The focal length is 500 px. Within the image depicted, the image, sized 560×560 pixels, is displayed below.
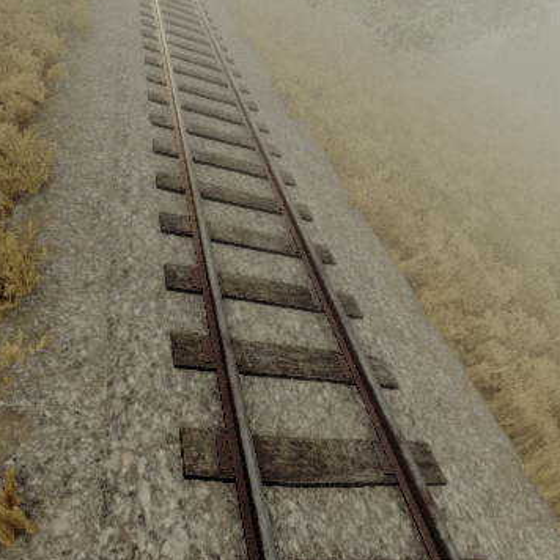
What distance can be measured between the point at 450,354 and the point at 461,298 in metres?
1.41

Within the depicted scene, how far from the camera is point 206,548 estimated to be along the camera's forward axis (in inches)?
147

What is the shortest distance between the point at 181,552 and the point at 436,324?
16.5 feet

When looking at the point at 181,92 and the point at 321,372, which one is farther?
the point at 181,92

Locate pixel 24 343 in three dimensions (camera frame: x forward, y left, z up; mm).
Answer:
(4367, 2276, -548)

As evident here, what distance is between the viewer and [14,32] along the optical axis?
29.5ft

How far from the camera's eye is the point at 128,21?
12056 millimetres

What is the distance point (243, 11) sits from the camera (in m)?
19.0

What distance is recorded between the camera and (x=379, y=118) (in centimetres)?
1523

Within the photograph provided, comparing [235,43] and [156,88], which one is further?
[235,43]

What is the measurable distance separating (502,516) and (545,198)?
1265 cm

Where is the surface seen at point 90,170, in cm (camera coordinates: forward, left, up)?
(662, 265, 153)

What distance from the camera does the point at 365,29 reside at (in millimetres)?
27902

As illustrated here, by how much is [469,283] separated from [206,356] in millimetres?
5546

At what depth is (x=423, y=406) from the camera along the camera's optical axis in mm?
5873

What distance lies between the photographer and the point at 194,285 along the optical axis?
5514 mm

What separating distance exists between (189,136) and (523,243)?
8.18 m

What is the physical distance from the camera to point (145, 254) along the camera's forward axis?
566 centimetres

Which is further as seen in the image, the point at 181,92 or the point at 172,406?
the point at 181,92

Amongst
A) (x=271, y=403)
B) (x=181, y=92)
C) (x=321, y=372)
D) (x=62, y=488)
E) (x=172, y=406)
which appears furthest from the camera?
(x=181, y=92)

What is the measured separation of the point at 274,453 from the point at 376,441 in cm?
112

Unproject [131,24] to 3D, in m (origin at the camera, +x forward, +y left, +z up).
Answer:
(11.88, 3.86, 6.65)

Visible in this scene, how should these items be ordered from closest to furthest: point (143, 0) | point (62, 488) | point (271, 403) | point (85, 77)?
point (62, 488), point (271, 403), point (85, 77), point (143, 0)
